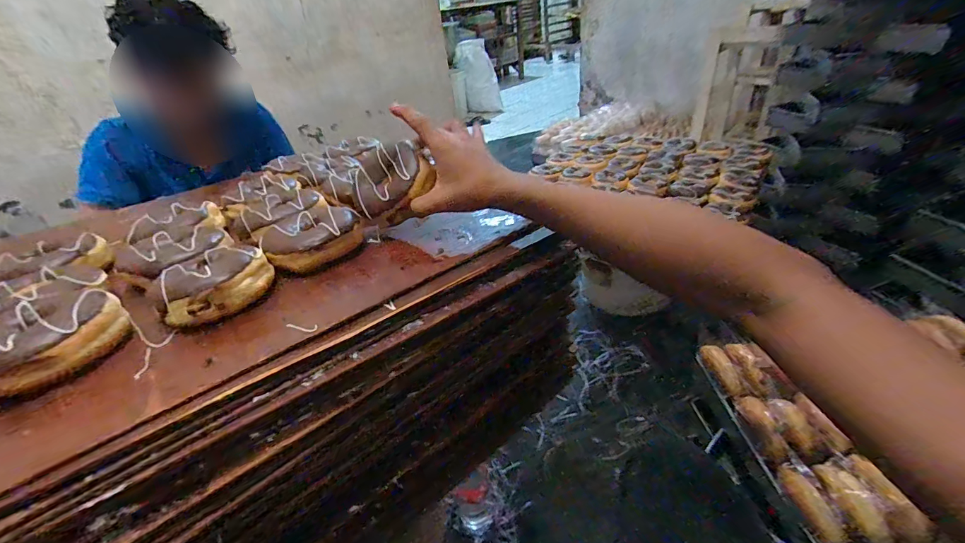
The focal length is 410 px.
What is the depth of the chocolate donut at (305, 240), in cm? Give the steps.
Edge pixels: (267, 257), (360, 217)
True size ≈ 10.2 cm
Size in pixels = √((360 − 267)² + (257 − 217)²) = 101 px
Depth = focal length × true size ÷ size in pixels = 410 × 10.2 ÷ 101 = 41.4 cm
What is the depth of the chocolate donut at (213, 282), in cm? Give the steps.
Edge pixels: (157, 310), (271, 263)
True size ≈ 10.8 cm
Size in pixels = √((271 − 157)² + (310 − 263)²) = 123 px
Depth = focal length × true size ÷ size in pixels = 410 × 10.8 ÷ 123 = 36.0 cm
